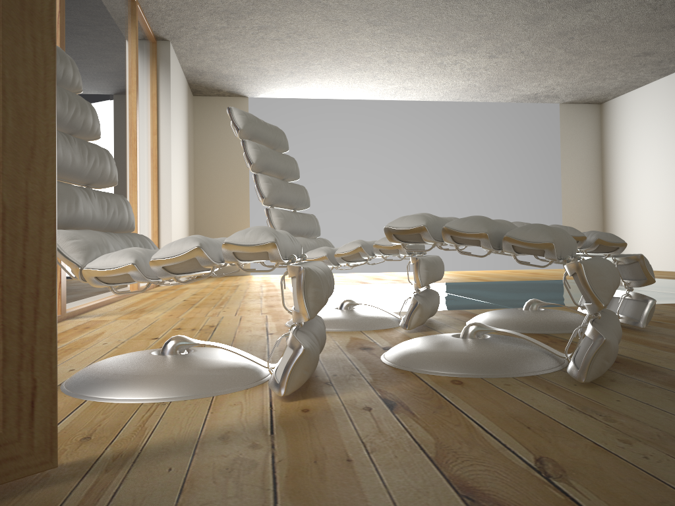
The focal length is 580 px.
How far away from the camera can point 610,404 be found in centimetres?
123

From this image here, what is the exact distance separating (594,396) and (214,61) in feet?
19.7

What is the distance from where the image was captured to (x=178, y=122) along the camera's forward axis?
644 centimetres

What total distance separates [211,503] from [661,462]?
0.68 m

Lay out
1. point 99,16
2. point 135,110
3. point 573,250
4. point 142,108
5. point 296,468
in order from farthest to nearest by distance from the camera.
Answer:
1. point 142,108
2. point 135,110
3. point 99,16
4. point 573,250
5. point 296,468

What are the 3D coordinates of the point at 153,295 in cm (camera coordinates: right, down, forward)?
(-143, 47, 454)

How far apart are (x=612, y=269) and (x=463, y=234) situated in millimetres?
480

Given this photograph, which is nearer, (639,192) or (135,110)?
(135,110)

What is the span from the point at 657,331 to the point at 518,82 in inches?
230

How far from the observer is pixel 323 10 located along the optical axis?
5.17 metres

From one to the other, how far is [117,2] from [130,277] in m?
3.63

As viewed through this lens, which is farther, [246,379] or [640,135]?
[640,135]

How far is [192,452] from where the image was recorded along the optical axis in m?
0.98

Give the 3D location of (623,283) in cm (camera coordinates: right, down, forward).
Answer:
(117, 20, 239)

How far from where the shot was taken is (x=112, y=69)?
4.09 metres

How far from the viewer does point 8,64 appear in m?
0.84

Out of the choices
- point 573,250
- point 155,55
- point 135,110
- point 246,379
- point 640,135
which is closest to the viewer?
point 246,379

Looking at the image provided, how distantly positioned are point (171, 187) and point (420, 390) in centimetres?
488

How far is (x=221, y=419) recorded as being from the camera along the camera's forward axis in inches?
45.9

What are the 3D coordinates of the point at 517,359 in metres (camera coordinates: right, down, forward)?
(0.48, 0.33, 1.57)

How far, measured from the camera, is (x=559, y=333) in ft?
7.37

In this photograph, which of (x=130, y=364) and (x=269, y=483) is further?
(x=130, y=364)

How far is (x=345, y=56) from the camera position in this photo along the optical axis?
6393 mm
